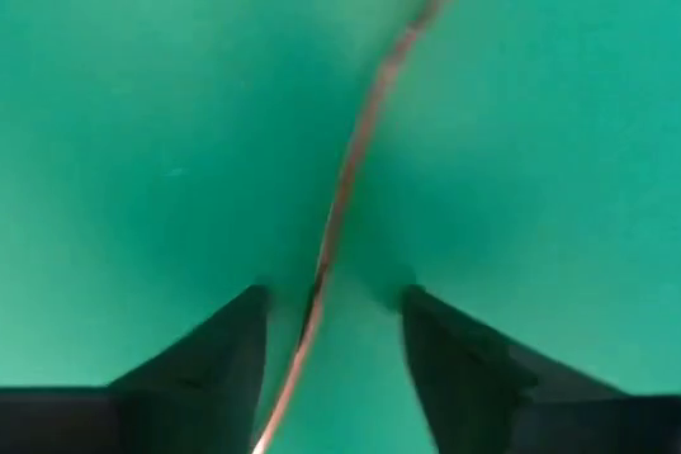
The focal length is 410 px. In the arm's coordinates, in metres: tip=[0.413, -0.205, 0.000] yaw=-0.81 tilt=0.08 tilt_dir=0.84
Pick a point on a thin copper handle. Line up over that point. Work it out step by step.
Thin copper handle: at (332, 228)
Where the gripper would land: (335, 298)
Error right in the picture ≈ 0.000 m
Error up in the picture ≈ 0.020 m
Picture right, in the arm's axes = (cos(yaw), sin(yaw)) = (cos(-0.81), sin(-0.81)) = (0.689, -0.724)
Picture up, in the arm's axes = (-sin(yaw), cos(yaw)) = (0.724, 0.689)
Move = error right * picture right + error up * picture up = 0.000 * (0.689, -0.724) + 0.020 * (0.724, 0.689) = (0.014, 0.014) m
Goal = tip + move = (0.413, -0.205) + (0.014, 0.014) = (0.427, -0.191) m
Length of the move = sqrt(0.014^2 + 0.014^2) = 0.01980 m
Lined up to begin with (within 0.02 m)? 0.01980 < 0.02, so yes
